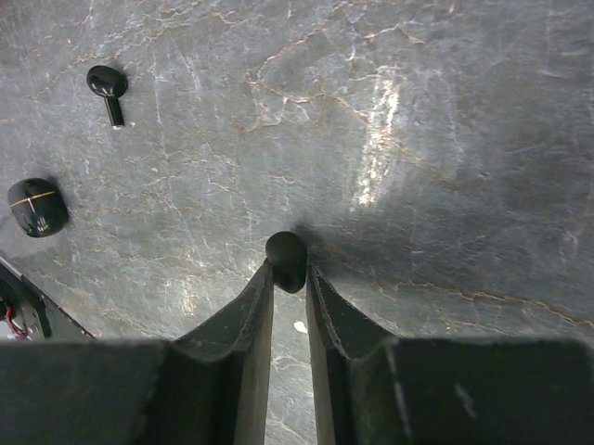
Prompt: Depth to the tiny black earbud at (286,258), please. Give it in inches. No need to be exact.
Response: about 6 inches

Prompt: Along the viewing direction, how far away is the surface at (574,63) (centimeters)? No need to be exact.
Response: about 9 centimeters

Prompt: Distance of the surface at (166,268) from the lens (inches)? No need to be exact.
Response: about 9 inches

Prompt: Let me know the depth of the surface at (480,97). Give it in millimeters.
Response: about 99 millimeters

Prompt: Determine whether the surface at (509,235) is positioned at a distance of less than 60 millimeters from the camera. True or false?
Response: false

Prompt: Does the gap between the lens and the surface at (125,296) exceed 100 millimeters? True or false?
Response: true

